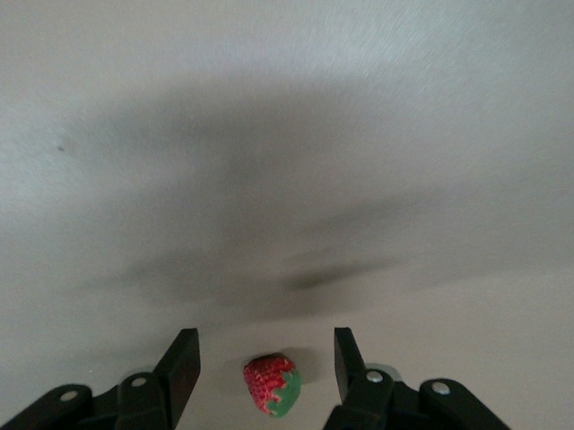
The range from the camera to the wrist-view berry near <272, 385> is 21.1 cm.
The range from the camera to the spot at <525, 361> is 21.6 cm.
The range from the camera to the spot at <500, 407> is 23.0 cm.
The range from the camera to the spot at <82, 20> is 16.0 cm.
The range from the camera to the spot at <349, 109> is 16.8 cm.
